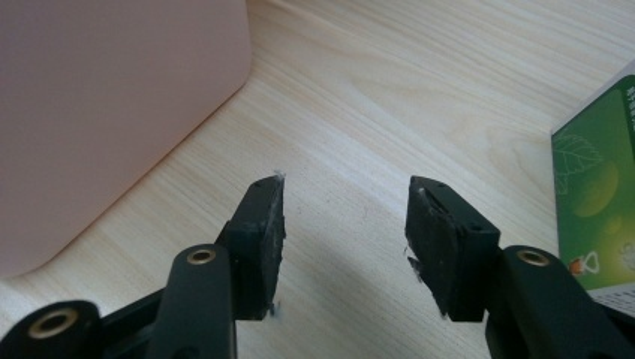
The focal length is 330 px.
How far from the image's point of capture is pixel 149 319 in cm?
6.4

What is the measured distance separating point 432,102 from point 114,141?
0.147 meters

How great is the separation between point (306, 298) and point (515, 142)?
5.05 inches

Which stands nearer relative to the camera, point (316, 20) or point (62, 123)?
point (62, 123)

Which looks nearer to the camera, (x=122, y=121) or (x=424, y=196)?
(x=424, y=196)

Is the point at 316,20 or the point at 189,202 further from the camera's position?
the point at 316,20

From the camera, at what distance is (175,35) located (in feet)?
0.381

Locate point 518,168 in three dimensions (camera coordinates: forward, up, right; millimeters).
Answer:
(156, 5, 97)

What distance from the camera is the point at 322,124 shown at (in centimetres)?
16.1

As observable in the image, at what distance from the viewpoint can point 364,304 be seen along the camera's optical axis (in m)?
0.125

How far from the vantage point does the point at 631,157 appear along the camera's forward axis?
0.375 feet

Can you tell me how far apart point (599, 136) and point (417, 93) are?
0.263ft

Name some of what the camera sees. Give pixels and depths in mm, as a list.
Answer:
- pink box wall [113, 112]: 111 mm

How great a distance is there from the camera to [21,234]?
10.7 cm

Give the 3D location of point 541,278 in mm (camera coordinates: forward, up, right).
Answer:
(60, -19, 42)

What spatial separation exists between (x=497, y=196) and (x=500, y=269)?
0.307 ft

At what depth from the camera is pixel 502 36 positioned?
0.199 meters

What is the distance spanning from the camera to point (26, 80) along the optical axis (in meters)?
0.084
